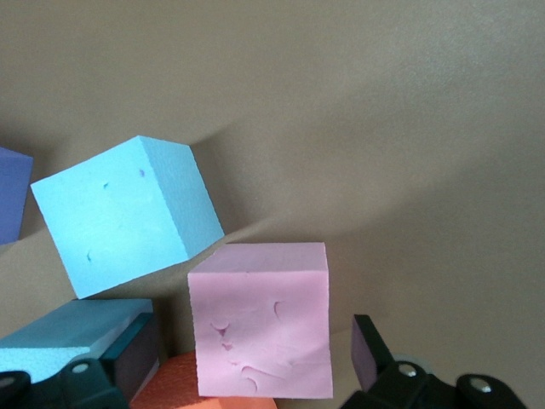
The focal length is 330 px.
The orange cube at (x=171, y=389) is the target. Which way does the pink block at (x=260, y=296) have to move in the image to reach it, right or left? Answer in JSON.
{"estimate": "left"}
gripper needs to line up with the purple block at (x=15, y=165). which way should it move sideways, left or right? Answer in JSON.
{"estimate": "left"}
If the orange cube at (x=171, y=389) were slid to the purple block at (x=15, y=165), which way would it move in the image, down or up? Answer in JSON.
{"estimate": "up"}
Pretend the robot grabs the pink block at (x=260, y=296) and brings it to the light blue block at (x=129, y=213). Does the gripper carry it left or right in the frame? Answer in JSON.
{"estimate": "left"}
